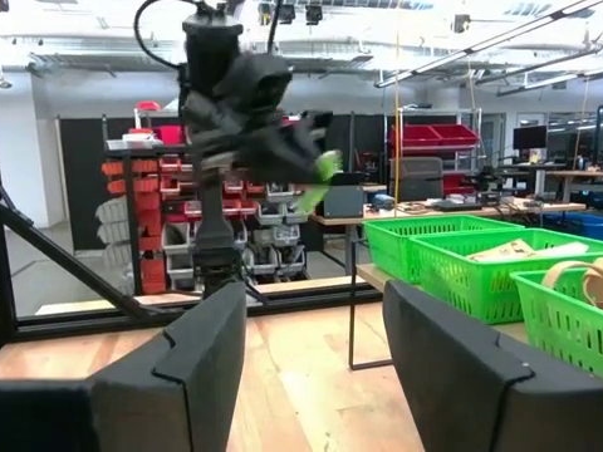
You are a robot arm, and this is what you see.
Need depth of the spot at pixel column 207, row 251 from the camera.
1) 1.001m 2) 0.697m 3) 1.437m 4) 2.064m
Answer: 2
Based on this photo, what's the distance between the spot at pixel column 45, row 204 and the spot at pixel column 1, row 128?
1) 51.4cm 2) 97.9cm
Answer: 2
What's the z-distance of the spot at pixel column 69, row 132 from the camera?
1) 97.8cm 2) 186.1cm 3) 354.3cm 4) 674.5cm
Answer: 3
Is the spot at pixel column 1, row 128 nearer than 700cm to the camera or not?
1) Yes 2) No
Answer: 1
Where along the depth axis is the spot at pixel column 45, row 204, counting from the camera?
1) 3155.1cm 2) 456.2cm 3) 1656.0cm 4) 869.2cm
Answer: 2
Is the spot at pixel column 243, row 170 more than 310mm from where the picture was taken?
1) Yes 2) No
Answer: 1
